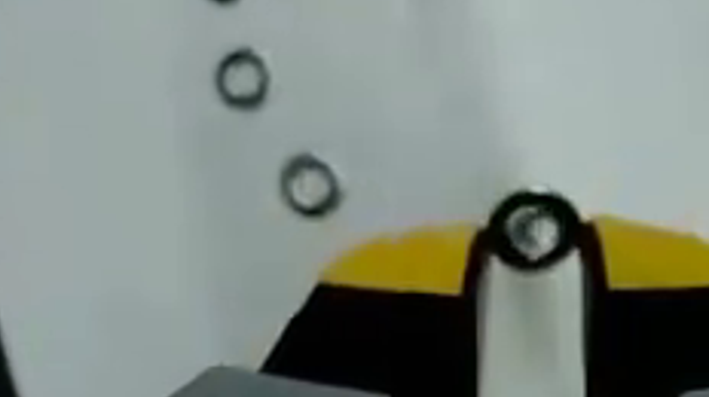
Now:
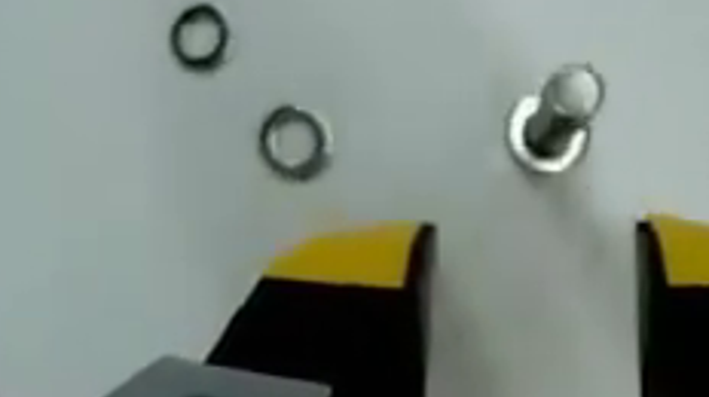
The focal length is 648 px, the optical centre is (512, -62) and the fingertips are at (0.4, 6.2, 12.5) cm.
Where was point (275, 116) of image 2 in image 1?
[298, 162]
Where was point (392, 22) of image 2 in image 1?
[415, 100]
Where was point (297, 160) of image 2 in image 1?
[314, 201]
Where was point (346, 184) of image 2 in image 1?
[353, 228]
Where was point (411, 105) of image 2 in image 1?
[420, 173]
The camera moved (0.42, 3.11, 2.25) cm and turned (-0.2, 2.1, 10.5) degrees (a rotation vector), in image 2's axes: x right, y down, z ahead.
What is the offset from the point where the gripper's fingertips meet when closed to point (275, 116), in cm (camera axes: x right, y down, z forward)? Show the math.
Same point in image 1: (298, 162)
Lens distortion: too large to triangulate
Depth by eye ≈ 15.1 cm
Right of the camera ≈ -5.9 cm
Down from the camera ≈ 4.5 cm
Offset = (right, down, depth) - fingertips = (-5.9, 4.5, 15.1) - (0.4, 6.2, 12.5) = (-6.3, -1.7, 2.6) cm
Between the fingers? no
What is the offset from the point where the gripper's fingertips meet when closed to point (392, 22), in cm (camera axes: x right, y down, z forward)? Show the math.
Same point in image 1: (415, 100)
Lens distortion: small
With the camera's turn undone = (415, 100) rotated by (0.2, -2.1, -10.5) degrees = (422, 116)
Parallax in y = 116 - 22 = 94 px
Pixels from centre = 116 - (-62) = 178 px
Depth = (focal length * move down - pixels from centre * move ahead) / parallax = (648 * 3.11 - 178 * 2.25) / 94 = (2015.28 - 400.5) / 94 = 1614.78 / 94 = 17.2 cm
Right of the camera = (x - centre x) * depth / focal length = (392 - 512) * 17.2 / 648 = -3.2 cm
Down from the camera = (y - centre y) * depth / focal length = (22 - (-62)) * 17.2 / 648 = 2.2 cm
Offset = (right, down, depth) - fingertips = (-3.2, 2.2, 17.2) - (0.4, 6.2, 12.5) = (-3.6, -4.0, 4.7) cm
Between the fingers? no
